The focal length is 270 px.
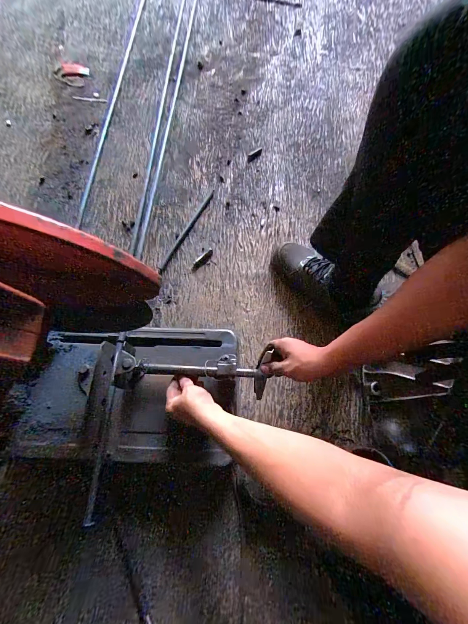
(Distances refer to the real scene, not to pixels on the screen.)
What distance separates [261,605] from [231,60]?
141.6 cm

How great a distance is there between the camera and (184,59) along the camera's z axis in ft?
3.23

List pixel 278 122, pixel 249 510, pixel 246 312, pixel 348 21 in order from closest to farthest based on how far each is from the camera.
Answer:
pixel 249 510, pixel 246 312, pixel 278 122, pixel 348 21

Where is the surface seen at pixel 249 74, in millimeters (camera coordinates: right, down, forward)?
(53, -830, 937)

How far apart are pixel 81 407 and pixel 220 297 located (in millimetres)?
367

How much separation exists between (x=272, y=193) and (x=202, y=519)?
0.76 m

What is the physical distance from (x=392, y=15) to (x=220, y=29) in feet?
2.25

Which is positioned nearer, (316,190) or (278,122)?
(316,190)

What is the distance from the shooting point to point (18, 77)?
91.5cm

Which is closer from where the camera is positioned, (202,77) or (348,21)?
(202,77)

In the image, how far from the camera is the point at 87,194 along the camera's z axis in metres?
0.74

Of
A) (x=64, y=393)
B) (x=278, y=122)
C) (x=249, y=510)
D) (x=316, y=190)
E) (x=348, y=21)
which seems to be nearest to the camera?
(x=249, y=510)

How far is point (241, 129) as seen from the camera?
2.765ft

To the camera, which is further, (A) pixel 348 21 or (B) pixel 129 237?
(A) pixel 348 21

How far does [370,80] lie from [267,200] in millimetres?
666

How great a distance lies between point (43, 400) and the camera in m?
0.49

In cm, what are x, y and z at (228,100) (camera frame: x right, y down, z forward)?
(-1.9, -69.5, 87.8)

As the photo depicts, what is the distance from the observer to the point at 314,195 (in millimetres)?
762

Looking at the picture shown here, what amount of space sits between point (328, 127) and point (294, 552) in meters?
1.05

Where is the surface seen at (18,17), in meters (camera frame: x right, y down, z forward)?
(-0.840, -1.149, 1.043)

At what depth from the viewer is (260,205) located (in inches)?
29.29

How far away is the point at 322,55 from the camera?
3.216ft

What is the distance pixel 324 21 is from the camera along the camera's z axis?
1060 mm
